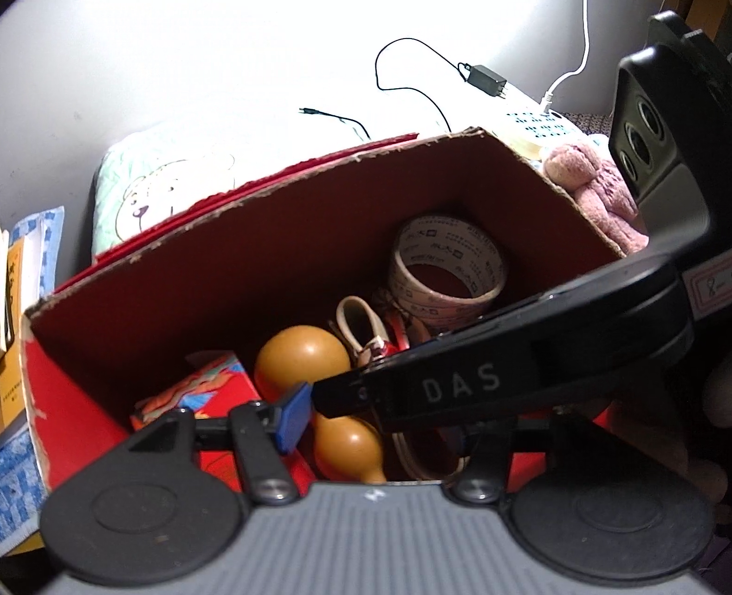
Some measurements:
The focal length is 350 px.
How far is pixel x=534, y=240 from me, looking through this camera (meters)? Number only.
0.211
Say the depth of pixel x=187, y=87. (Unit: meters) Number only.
0.394
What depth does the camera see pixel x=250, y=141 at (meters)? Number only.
0.386
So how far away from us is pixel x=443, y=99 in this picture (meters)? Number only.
0.499
